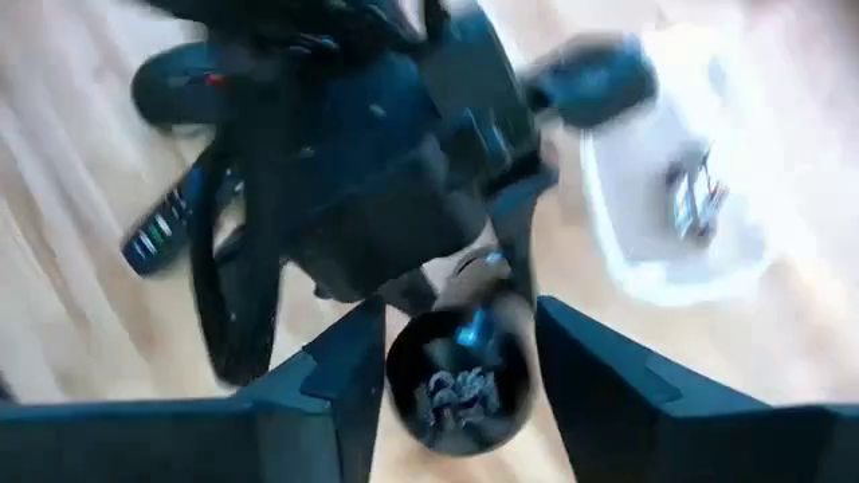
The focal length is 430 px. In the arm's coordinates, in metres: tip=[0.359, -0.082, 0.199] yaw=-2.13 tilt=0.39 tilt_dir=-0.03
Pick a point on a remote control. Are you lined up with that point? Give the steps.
Remote control: pixel (156, 240)
Spot straight below the gripper: (499, 260)
Gap right in the image ~ -0.294 m
Gap up in the image ~ 0.012 m
Image right, in the arm's axes = (cos(yaw), sin(yaw)) = (cos(-2.13), sin(-2.13)) = (-0.531, -0.848)
Image up, in the arm's axes = (-sin(yaw), cos(yaw)) = (0.848, -0.531)
Move = gap right * image right + gap up * image up = -0.294 * (-0.531, -0.848) + 0.012 * (0.848, -0.531) = (0.166, 0.243) m
Target = tip + move = (0.359, -0.082) + (0.166, 0.243) = (0.525, 0.161) m
Length of the move = sqrt(0.166**2 + 0.243**2) = 0.294 m
Lined up (within 0.02 m)? 0.294 >= 0.02, so no
